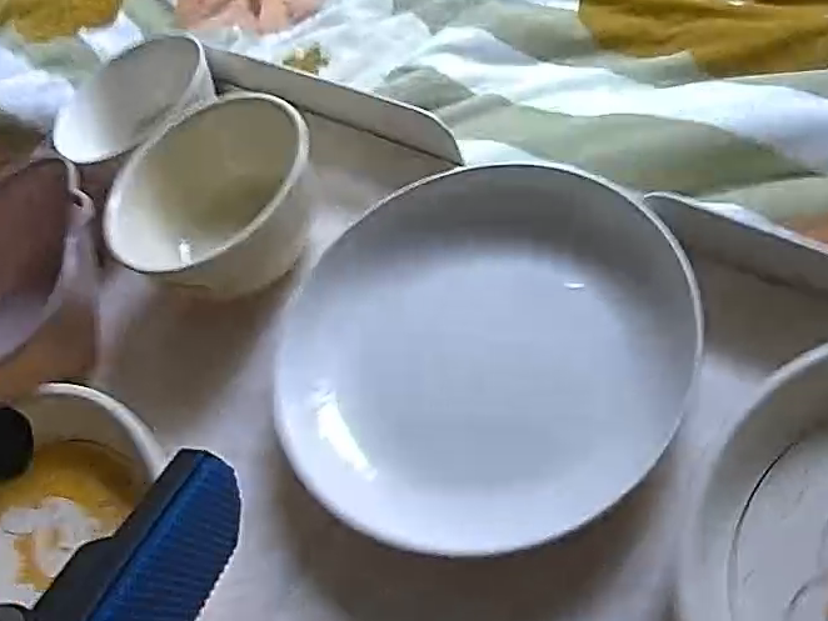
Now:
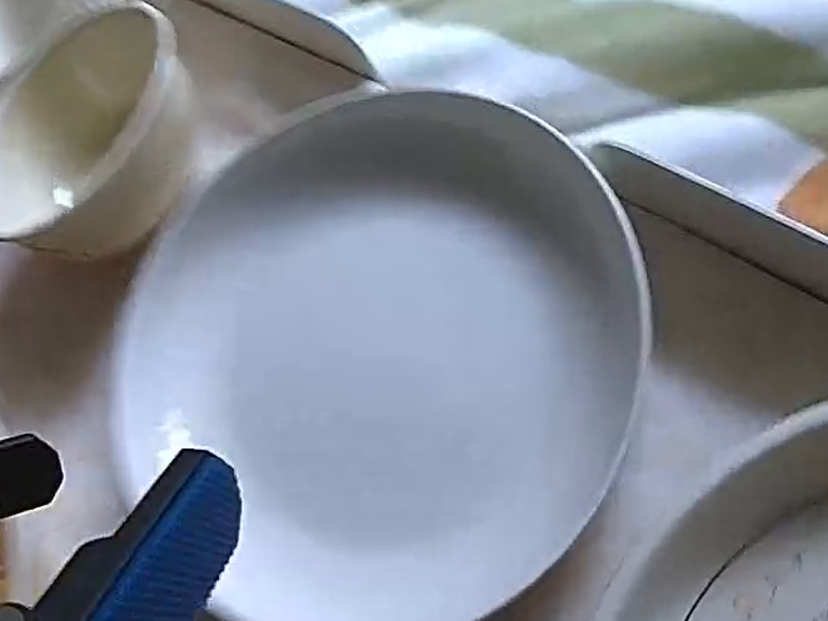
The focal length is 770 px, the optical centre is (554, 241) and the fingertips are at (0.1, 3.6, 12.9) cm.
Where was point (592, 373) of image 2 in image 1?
[656, 356]
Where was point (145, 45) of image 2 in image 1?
[284, 126]
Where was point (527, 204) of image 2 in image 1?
[593, 245]
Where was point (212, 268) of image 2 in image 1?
[343, 303]
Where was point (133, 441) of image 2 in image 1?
[295, 435]
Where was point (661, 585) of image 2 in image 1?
[720, 495]
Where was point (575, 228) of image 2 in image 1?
[633, 259]
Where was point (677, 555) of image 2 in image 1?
[728, 472]
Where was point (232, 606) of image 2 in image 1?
[388, 531]
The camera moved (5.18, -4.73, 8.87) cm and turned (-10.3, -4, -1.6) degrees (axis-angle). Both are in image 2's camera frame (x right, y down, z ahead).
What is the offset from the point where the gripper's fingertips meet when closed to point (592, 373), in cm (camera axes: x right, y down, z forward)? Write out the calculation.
In image 1: (656, 356)
Lens distortion: small
With the camera's turn undone = (656, 356) rotated by (10.3, 4, 1.6) degrees = (709, 221)
Shift in y = 221 − 373 = -152 px
Pixels from centre = 221 − 241 = -20 px
Depth = (focal length × move down − pixels from centre × move ahead) / shift = (770 × (-4.73) − (-20) × 8.87) / (-152) = (-3642.1 − (-177.4)) / (-152) = -3464.7 / (-152) = 22.8 cm
Right of the camera = (x − centre x) × depth / focal length = (592 − 554) × 22.8 / 770 = 1.1 cm
Down from the camera = (y − centre y) × depth / focal length = (373 − 241) × 22.8 / 770 = 3.9 cm
Offset = (right, down, depth) − fingertips = (1.1, 3.9, 22.8) − (0.1, 3.6, 12.9) = (1.0, 0.3, 9.9) cm
Between the fingers? no
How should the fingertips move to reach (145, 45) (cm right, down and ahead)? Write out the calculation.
In image 1: (284, 126)
Lens distortion: too large to triangulate
Depth by eye ≈ 28.0 cm
Right of the camera ≈ -17.0 cm
Down from the camera ≈ -8.2 cm
Offset = (right, down, depth) − fingertips = (-17.0, -8.2, 28.0) − (0.1, 3.6, 12.9) = (-17.1, -11.8, 15.1) cm
Between the fingers? no
